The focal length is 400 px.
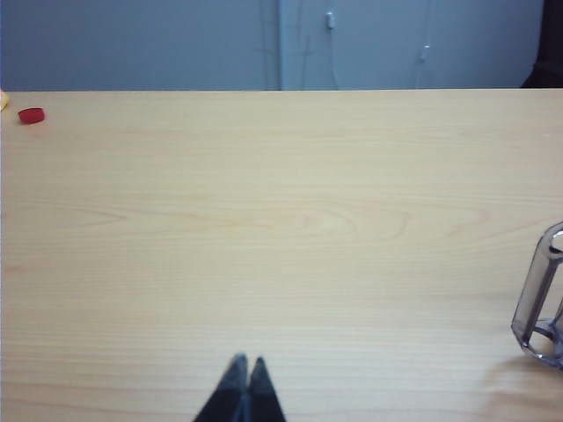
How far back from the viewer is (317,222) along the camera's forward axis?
366 millimetres

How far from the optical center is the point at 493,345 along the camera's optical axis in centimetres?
25.6

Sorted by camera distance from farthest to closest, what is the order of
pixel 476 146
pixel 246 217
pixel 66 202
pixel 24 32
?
pixel 24 32 → pixel 476 146 → pixel 66 202 → pixel 246 217

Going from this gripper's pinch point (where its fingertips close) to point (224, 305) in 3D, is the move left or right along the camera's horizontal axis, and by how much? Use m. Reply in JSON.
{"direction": "left", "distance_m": 0.037}

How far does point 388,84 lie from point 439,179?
1.529m

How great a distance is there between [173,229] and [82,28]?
170.9 cm

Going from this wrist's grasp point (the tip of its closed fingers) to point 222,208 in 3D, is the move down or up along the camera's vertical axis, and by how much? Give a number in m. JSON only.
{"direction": "up", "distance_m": 0.041}

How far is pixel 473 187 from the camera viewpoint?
1.357 feet

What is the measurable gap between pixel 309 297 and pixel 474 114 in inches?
17.15

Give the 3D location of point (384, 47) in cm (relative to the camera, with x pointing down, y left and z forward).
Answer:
(-71.6, -41.5, 173.8)

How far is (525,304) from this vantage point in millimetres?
216

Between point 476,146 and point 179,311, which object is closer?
point 179,311

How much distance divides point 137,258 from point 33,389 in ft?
0.391

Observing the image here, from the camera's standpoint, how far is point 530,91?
0.660 m

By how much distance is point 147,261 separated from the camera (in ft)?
1.068

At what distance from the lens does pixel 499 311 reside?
0.912ft

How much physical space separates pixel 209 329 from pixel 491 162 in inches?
14.52

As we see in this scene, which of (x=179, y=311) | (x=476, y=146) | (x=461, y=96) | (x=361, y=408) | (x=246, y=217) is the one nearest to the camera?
(x=361, y=408)

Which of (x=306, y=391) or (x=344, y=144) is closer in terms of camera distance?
(x=306, y=391)

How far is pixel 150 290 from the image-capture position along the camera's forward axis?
0.299 m

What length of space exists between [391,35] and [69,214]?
5.457 ft

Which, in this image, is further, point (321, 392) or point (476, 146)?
point (476, 146)

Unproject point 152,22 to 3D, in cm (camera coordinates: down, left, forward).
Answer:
(-79.3, 56.9, 167.8)

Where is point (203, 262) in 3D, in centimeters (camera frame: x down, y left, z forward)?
(4.1, 6.9, 32.4)

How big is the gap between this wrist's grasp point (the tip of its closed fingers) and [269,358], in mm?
163

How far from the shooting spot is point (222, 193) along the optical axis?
1.345ft

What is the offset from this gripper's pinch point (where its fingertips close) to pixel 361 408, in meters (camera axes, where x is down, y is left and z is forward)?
(0.071, -0.049, 0.128)
